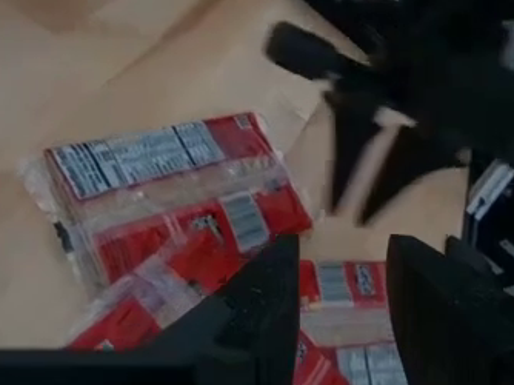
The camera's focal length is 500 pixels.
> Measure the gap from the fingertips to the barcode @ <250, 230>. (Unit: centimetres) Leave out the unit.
23.5
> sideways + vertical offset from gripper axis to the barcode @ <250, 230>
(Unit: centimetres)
left by 4.7; down by 9.8
